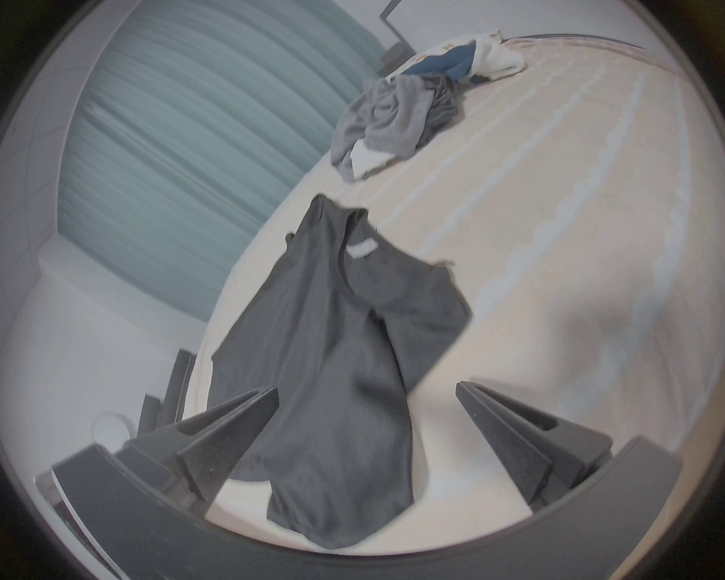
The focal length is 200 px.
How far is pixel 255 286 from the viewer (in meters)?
0.52

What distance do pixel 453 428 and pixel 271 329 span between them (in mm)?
283

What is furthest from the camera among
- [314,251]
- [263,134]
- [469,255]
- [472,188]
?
[263,134]

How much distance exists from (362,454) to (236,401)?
0.10m

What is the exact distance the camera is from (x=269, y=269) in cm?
49.2

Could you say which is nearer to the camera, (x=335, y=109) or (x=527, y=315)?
(x=527, y=315)

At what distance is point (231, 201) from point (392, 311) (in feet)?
5.78

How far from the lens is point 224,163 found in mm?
1121

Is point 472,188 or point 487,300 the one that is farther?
point 472,188

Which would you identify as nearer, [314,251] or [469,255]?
[469,255]

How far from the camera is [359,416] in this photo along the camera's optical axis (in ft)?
0.41

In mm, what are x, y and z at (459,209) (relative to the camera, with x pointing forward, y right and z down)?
(158, 88, -73)

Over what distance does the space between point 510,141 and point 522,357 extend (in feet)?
0.72

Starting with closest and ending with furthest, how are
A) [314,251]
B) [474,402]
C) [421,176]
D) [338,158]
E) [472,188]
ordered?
1. [474,402]
2. [472,188]
3. [421,176]
4. [314,251]
5. [338,158]

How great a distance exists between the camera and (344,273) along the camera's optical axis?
22.4cm

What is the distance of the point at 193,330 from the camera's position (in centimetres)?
195.7

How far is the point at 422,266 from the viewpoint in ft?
0.51

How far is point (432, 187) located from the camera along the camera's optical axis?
19.9 centimetres

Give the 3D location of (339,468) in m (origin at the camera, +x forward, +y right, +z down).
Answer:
(0.113, -0.017, 0.130)

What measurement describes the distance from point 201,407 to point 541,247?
2.624ft

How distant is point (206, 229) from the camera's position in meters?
1.41

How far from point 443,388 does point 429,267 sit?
0.292 ft

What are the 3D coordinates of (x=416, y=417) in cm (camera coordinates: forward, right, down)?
(10.4, 3.3, 7.8)
